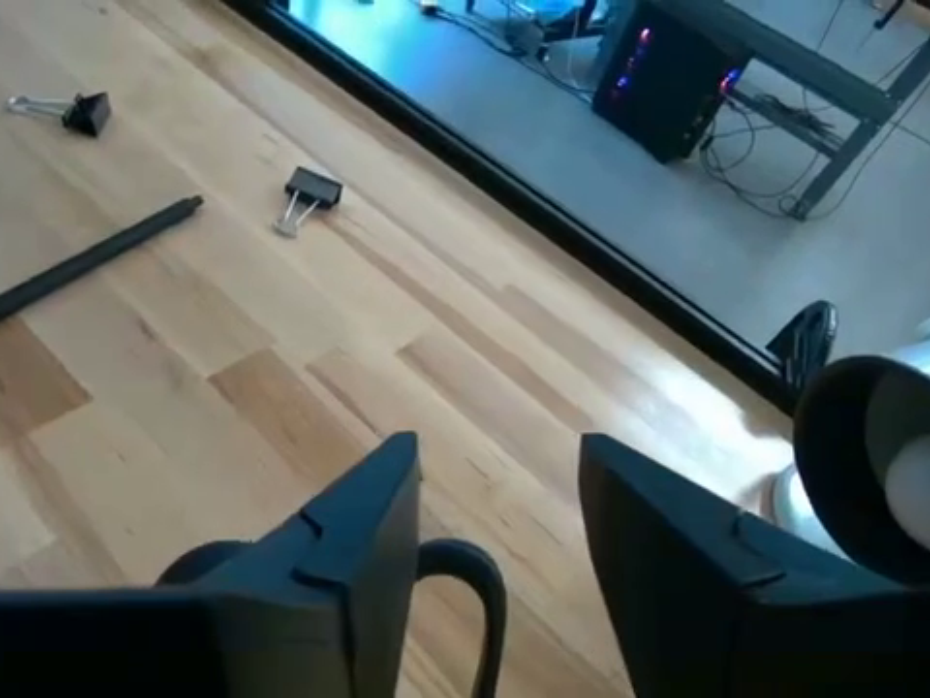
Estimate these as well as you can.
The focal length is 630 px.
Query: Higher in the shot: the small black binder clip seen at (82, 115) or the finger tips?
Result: The small black binder clip seen at (82, 115) is higher in the shot.
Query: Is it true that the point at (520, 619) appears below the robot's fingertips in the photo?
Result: Yes.
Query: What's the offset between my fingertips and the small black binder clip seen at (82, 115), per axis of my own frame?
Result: Should be 24.6 centimeters to the left, 5.6 centimeters up and 33.0 centimeters forward.
